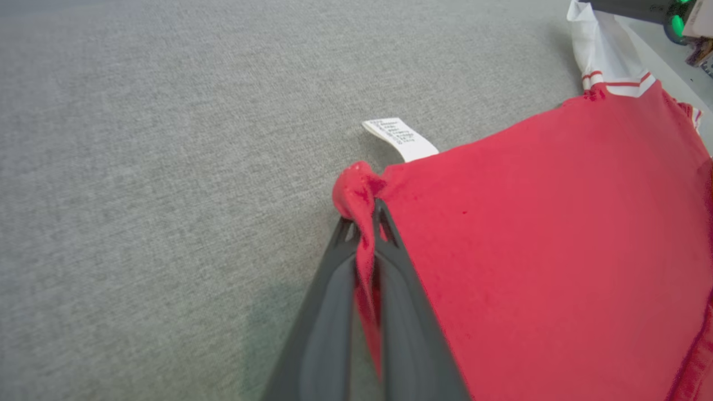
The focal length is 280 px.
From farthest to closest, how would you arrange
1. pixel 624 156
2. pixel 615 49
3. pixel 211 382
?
pixel 615 49
pixel 624 156
pixel 211 382

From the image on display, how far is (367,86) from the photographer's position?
158mm

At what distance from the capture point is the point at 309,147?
0.131 meters

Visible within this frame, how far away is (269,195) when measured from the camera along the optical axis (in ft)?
0.384

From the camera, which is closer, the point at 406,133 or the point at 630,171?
the point at 406,133

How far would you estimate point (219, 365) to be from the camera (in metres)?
0.090

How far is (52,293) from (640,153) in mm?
333

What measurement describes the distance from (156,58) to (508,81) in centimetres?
22.6

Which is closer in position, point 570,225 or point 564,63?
point 570,225

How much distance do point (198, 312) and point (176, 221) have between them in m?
0.035

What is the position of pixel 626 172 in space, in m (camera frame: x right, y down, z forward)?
(0.184, -0.019, 0.178)

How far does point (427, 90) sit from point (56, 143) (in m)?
0.184

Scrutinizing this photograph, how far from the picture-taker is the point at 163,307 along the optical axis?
9.2cm

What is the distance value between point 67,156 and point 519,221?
7.98 inches

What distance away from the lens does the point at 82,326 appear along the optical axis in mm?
84

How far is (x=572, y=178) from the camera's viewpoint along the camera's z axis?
0.165 meters

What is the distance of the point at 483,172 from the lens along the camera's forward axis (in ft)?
0.489

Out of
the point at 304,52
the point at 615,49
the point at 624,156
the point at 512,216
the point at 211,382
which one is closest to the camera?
the point at 211,382

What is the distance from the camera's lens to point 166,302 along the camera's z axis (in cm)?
9.3

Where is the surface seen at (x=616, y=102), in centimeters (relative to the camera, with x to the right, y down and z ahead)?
(21.9, -8.3, 21.9)

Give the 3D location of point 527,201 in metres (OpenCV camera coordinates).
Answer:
(0.093, 0.000, 0.148)

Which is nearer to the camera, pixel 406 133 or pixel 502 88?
pixel 406 133

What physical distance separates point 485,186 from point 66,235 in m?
0.179
